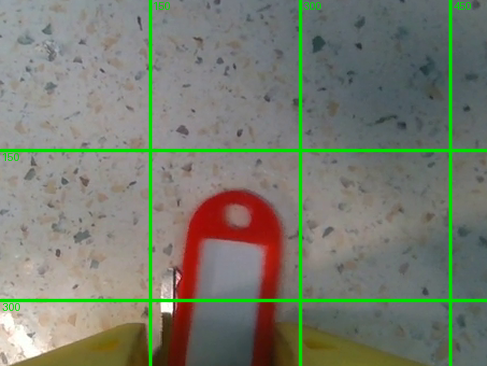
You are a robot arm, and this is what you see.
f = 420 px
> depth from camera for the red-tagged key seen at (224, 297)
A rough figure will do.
Approximately 10 centimetres
